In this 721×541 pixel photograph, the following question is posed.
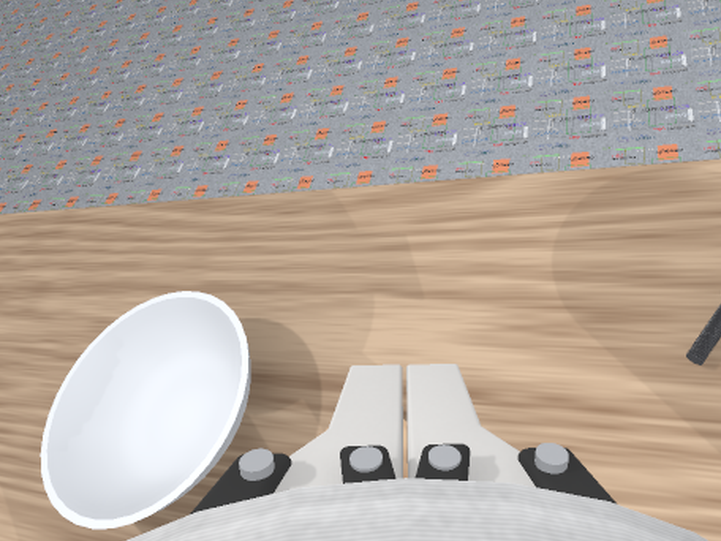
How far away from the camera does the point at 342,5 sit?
2082mm

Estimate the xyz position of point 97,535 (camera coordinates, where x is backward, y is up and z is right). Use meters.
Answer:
(-0.236, -0.109, -0.107)

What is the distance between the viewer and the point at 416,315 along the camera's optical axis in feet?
0.744

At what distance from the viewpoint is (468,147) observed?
1430 mm

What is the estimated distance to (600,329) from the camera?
191mm

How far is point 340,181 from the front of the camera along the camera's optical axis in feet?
5.134

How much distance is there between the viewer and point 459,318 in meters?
0.218

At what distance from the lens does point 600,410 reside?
177 mm

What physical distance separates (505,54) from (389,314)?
1558mm

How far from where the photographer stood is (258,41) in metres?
2.180

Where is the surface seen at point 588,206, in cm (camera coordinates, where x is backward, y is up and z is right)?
(-21.9, 2.8, 9.9)

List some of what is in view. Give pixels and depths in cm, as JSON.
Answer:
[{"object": "bowl", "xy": [146, 410], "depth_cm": 25.5}]
